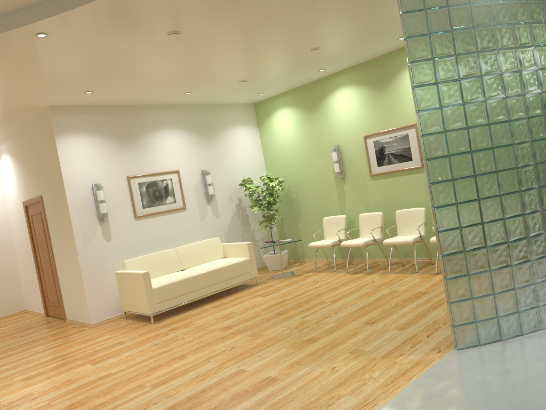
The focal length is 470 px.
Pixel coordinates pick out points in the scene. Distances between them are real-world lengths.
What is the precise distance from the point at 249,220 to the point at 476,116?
5999 millimetres

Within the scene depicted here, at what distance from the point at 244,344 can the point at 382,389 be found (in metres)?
1.94

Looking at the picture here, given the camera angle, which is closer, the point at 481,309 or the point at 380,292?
the point at 481,309

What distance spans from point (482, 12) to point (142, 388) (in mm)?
4405

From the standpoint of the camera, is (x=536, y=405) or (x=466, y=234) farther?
(x=466, y=234)

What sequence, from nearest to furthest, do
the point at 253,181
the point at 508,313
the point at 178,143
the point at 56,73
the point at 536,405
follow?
the point at 536,405 → the point at 508,313 → the point at 56,73 → the point at 178,143 → the point at 253,181

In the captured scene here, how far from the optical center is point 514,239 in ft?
13.0

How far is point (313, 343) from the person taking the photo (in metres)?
4.70

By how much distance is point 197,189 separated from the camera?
8.62 meters

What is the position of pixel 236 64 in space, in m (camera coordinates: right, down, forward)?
(-0.51, -1.94, 6.56)

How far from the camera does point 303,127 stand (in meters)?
8.92

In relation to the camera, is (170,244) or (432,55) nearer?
(432,55)

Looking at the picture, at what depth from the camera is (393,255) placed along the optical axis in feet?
26.0

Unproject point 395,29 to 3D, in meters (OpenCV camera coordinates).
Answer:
(1.60, -2.30, 6.20)

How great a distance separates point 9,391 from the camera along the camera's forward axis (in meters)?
4.88

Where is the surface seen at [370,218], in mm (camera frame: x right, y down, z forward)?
(1624, 218, 7894)

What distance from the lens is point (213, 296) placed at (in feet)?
25.6

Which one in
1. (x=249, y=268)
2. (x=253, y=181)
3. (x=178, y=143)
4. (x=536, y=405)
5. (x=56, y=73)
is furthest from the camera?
(x=253, y=181)

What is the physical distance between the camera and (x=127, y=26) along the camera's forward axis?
178 inches

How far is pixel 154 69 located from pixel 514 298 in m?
4.83

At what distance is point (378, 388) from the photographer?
11.5 ft

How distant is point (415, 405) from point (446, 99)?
92.9 inches

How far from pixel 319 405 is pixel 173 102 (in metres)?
6.24
